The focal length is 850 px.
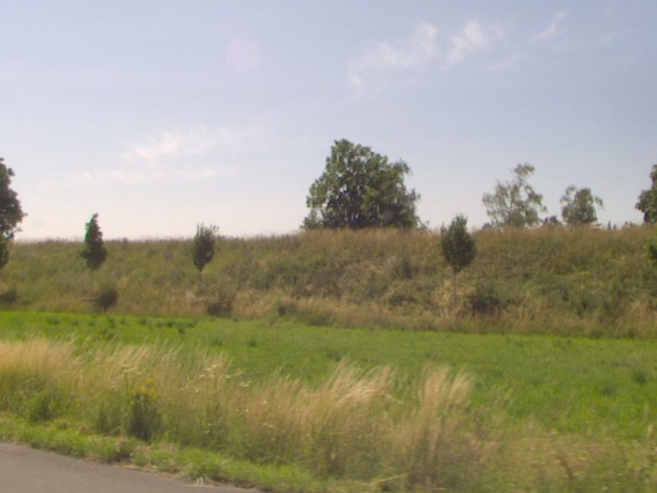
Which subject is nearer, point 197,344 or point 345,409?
point 345,409

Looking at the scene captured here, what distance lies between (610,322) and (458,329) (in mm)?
7687

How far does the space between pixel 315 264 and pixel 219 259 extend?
8.73 m

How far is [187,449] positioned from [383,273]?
44122 millimetres

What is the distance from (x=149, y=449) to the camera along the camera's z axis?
9.87 metres

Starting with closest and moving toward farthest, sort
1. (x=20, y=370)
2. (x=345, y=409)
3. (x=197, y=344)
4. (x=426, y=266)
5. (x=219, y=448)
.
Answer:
(x=345, y=409)
(x=219, y=448)
(x=20, y=370)
(x=197, y=344)
(x=426, y=266)

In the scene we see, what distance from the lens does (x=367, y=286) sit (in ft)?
173

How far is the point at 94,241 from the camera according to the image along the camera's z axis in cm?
6270

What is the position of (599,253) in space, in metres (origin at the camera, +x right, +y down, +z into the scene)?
(15.23, 0.43, 48.46)

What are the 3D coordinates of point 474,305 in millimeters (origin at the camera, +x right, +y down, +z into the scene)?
(8212, 3184, 48109)

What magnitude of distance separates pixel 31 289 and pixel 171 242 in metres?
11.4

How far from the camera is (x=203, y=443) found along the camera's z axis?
10270 mm

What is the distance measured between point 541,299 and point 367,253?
45.3 ft

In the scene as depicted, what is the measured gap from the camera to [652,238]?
48749 mm

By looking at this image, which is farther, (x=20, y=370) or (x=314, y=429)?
(x=20, y=370)

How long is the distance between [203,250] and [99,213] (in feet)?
35.6

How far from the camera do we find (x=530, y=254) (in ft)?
166

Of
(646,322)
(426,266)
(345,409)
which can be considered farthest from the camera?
(426,266)

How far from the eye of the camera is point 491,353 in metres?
32.7

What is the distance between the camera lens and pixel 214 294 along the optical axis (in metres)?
58.1

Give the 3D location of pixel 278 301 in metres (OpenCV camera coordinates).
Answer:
(-3.08, 3.24, 51.44)

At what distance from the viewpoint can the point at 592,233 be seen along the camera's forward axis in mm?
51037

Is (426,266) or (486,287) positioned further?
(426,266)
